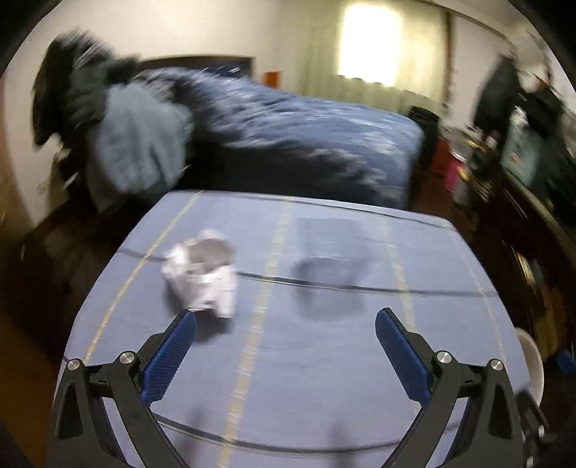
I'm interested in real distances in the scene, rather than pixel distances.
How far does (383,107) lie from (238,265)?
3037 millimetres

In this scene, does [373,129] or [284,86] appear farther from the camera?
[284,86]

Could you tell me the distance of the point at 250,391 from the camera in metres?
0.145

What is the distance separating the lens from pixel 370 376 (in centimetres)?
15.7

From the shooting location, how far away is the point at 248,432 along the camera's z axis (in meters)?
0.119

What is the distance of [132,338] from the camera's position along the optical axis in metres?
0.162

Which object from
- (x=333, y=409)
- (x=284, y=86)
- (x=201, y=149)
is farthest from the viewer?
(x=284, y=86)

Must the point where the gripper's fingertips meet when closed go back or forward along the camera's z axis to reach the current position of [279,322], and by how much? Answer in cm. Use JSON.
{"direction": "forward", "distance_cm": 6.5}

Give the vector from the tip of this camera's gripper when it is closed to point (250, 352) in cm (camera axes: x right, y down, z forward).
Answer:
(-2.8, 5.4, 4.0)

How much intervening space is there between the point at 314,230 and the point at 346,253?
5.7 cm

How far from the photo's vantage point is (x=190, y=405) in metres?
0.129

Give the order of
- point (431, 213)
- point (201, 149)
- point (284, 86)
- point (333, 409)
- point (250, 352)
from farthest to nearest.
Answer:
1. point (284, 86)
2. point (431, 213)
3. point (201, 149)
4. point (250, 352)
5. point (333, 409)

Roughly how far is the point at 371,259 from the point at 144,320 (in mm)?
272

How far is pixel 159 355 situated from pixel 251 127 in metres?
0.617

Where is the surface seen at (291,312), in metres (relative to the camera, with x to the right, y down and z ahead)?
(0.007, 0.062, 0.205)

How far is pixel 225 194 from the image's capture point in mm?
363

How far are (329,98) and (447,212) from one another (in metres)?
2.232

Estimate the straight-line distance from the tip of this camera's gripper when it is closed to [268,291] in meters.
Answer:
0.093

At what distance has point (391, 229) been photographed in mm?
322

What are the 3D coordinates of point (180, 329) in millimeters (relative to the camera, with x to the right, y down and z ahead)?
(-47, 38, 88)

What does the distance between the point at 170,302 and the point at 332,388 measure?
6.76 inches

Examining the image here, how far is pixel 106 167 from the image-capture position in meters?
0.358

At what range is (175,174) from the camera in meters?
0.540

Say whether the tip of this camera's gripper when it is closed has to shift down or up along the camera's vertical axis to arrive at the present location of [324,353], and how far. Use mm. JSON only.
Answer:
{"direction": "down", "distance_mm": 57}

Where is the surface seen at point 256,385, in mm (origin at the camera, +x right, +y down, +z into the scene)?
(-22, 109, 150)

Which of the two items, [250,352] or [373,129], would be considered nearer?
[250,352]

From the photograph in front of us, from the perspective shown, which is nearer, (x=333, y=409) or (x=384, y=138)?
(x=333, y=409)
